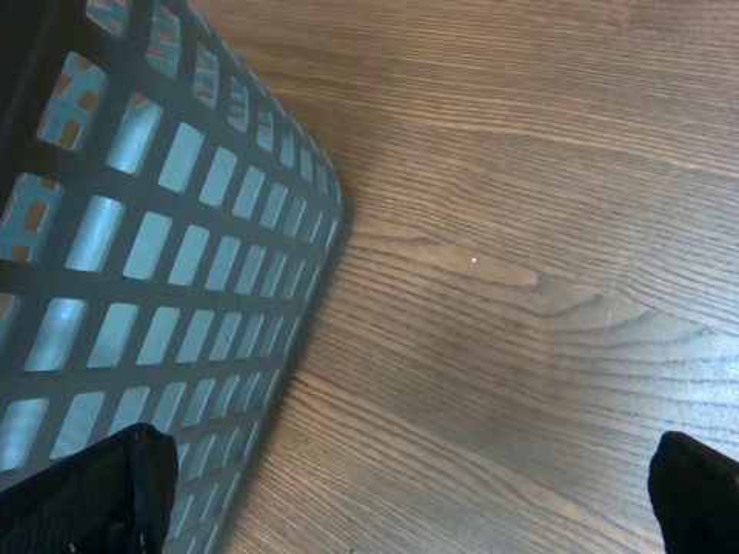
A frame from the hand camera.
- Does the point at <324, 340> appear closer to the camera than the point at <260, 171> in this picture?
= No
- What's the z-distance of the point at <473, 142> from the camera in centimetres? Digits only.
= 34.8
- Guess how far the point at <635, 102> is from the lens. Give it in centimetres. Digits only.
= 30.7
